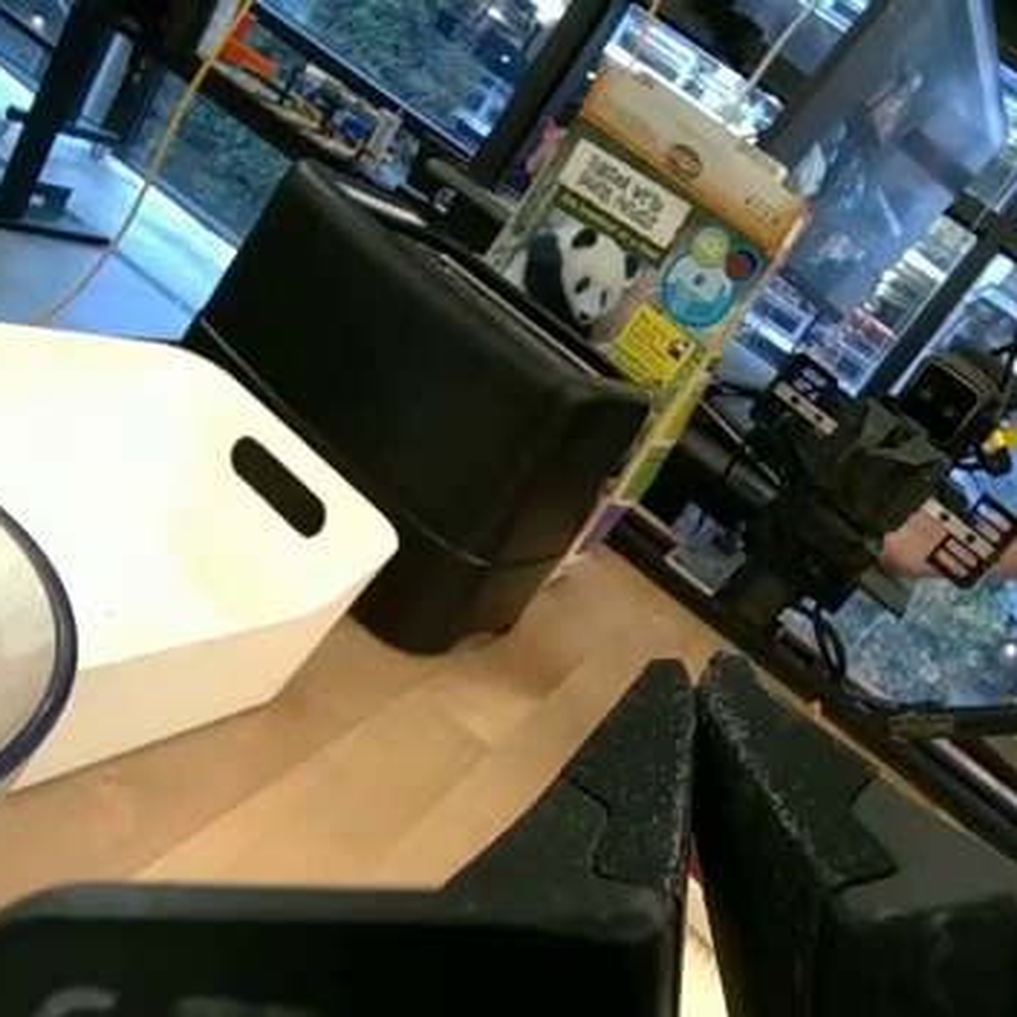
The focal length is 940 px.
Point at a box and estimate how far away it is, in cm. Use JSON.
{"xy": [645, 241], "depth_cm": 56.8}
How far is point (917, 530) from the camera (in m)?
0.597
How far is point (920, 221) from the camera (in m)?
1.420
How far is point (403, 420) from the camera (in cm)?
45.0
